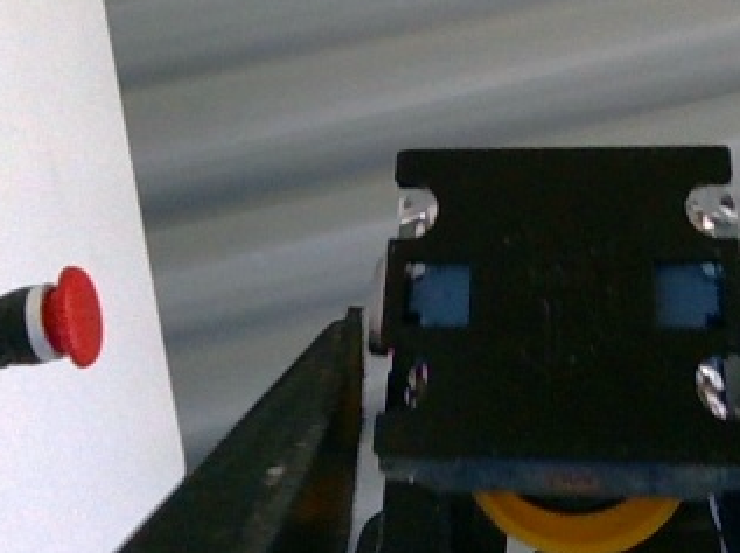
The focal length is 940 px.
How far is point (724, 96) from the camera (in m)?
0.96
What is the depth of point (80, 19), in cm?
79.9
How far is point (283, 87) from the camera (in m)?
0.91
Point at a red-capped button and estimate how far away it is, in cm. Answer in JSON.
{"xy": [73, 306], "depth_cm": 34.1}
